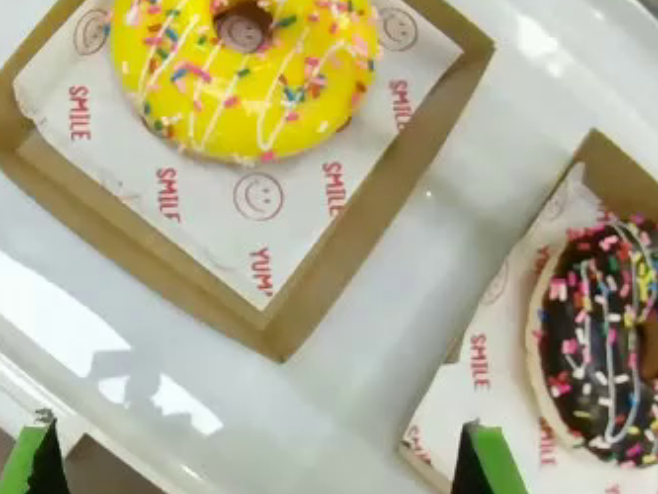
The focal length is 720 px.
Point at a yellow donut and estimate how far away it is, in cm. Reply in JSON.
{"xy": [228, 103], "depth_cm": 22.5}
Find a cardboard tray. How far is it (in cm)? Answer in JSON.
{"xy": [8, 137], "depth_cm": 23.6}
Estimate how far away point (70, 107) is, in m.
0.249
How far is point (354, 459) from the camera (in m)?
0.243
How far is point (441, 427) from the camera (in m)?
0.234
